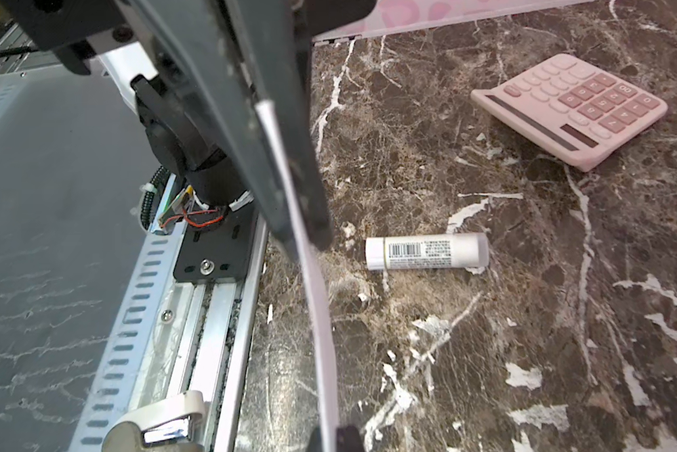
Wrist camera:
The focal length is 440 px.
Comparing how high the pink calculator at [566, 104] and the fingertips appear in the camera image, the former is higher.
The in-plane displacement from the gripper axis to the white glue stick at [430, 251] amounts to 8.1 cm right and 12.9 cm down.
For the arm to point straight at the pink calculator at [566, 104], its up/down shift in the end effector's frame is 5.3 cm down.
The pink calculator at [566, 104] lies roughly 40.5 cm from the fingertips.
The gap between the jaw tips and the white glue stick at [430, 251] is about 26.9 cm.
